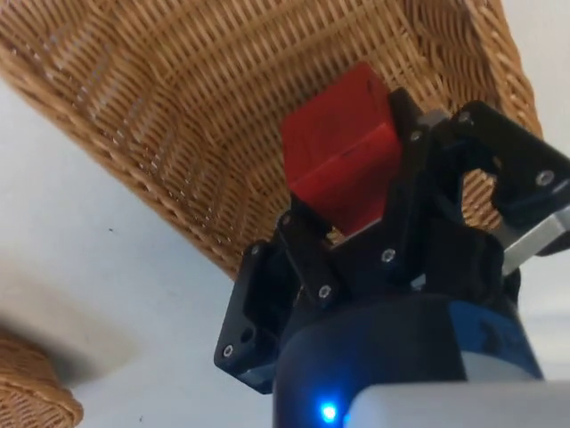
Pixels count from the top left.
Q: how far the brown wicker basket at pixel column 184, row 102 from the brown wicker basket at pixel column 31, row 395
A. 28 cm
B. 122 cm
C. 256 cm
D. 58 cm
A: A.
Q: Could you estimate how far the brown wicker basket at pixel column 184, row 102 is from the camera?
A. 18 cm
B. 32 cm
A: B.
